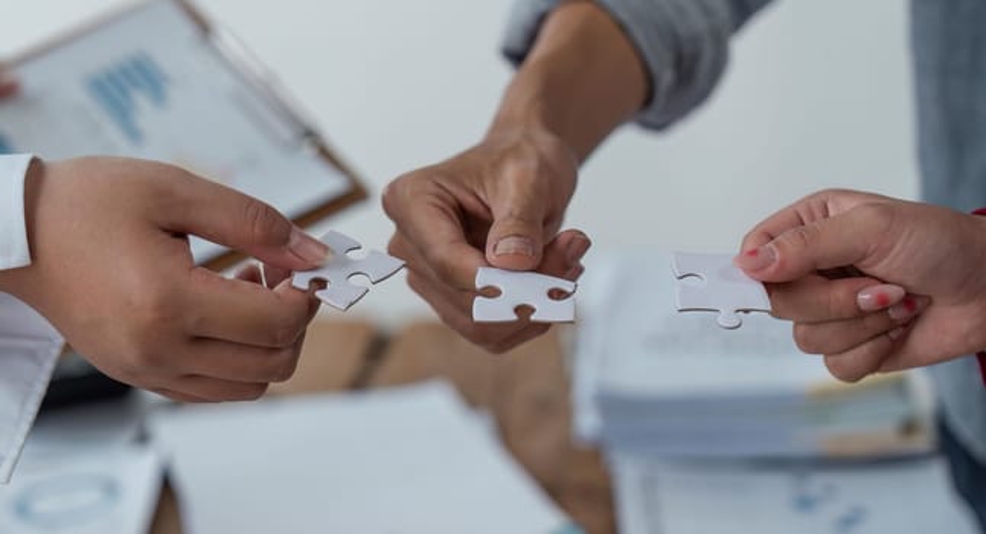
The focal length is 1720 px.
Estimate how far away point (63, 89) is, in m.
1.101
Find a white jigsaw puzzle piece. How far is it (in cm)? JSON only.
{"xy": [346, 270], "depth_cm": 76.0}
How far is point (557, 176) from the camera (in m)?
0.849
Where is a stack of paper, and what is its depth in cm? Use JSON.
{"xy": [718, 382], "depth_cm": 111.6}
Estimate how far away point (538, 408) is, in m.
1.176
